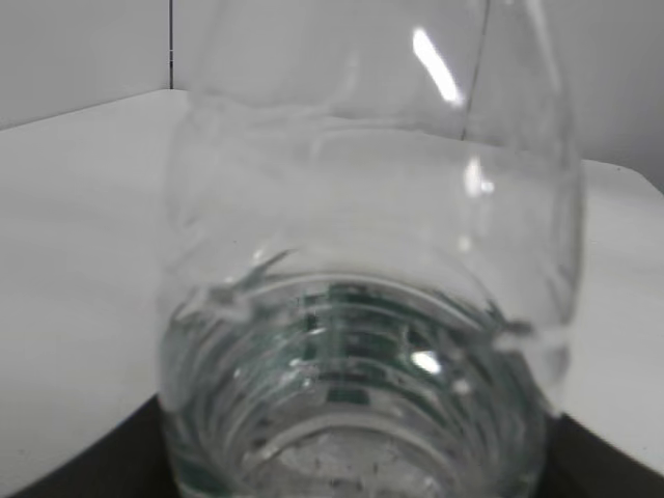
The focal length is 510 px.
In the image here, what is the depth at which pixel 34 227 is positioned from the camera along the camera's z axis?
302 mm

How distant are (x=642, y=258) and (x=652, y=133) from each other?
26.4 centimetres

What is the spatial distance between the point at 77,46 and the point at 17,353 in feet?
1.425

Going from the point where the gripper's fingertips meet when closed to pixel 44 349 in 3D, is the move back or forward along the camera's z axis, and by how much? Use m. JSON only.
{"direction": "forward", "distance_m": 0.091}

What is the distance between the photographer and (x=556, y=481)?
70 mm

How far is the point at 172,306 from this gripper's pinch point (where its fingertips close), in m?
0.156

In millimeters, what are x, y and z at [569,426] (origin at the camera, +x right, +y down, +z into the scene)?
(38, 32, 84)

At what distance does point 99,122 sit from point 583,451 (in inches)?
21.17

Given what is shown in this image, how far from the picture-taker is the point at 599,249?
0.371 meters

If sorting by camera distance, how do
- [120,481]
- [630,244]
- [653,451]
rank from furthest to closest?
[630,244] → [653,451] → [120,481]

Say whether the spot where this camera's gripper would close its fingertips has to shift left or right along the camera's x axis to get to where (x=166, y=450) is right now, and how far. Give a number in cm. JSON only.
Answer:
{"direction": "left", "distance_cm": 2.8}

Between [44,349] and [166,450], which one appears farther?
[44,349]

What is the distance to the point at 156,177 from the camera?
1.324 ft

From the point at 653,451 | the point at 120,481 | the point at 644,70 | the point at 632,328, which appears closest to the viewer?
the point at 120,481

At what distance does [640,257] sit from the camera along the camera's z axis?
14.40 inches

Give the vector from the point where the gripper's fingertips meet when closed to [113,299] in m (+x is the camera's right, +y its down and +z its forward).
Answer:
(-0.108, -0.003, 0.128)

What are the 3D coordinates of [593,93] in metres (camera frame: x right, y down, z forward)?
(0.287, -0.151, 0.564)

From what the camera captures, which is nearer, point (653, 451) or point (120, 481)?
point (120, 481)

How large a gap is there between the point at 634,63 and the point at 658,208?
0.168 meters

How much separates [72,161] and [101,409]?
282 millimetres

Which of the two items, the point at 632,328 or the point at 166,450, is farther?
the point at 632,328

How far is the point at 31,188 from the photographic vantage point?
1.157 ft

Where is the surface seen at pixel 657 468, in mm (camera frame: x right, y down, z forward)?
(121, 88, 190)

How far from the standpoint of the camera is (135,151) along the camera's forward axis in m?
0.453

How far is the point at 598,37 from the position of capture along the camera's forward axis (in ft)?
1.781

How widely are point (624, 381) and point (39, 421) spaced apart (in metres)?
0.241

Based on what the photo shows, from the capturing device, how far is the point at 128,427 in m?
0.084
